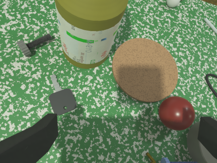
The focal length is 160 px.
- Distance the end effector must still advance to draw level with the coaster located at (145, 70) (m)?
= 0.111
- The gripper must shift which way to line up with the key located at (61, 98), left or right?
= left
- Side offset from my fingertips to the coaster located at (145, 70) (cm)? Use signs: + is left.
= -3.2
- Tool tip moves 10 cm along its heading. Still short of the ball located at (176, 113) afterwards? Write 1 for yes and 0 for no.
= 0
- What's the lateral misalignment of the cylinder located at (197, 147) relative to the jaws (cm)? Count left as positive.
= -8.5
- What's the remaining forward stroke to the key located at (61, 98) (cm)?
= 6.6
